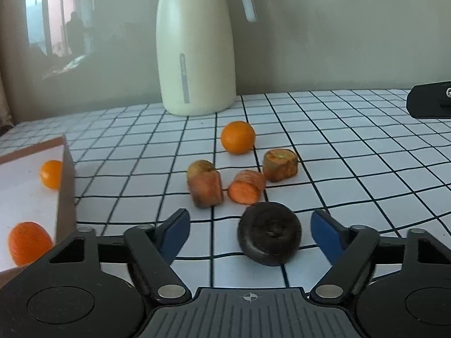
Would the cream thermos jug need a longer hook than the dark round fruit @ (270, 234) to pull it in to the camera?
yes
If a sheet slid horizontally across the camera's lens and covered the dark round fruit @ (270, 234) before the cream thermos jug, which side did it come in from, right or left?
right
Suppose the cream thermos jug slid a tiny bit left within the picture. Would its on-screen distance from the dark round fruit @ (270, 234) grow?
yes
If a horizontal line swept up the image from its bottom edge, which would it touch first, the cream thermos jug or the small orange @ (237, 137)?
the small orange
